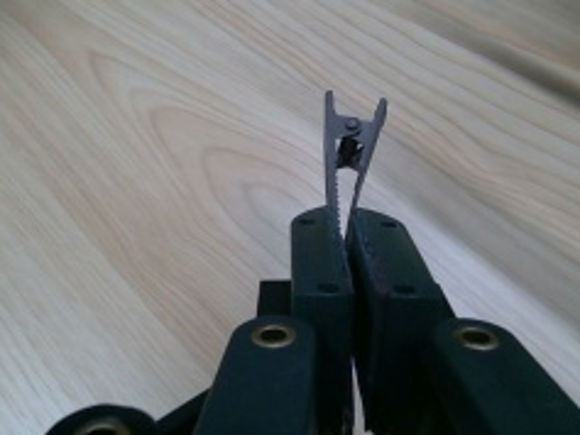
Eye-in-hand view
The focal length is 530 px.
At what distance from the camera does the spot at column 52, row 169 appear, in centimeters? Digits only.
17.7

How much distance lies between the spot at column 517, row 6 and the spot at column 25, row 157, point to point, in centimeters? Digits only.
19.3

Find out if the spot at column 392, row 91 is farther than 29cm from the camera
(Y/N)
N

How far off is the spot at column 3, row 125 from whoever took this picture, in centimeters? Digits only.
19.3

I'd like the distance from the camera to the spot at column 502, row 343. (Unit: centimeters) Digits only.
6.9

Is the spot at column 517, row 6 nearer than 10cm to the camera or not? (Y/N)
N

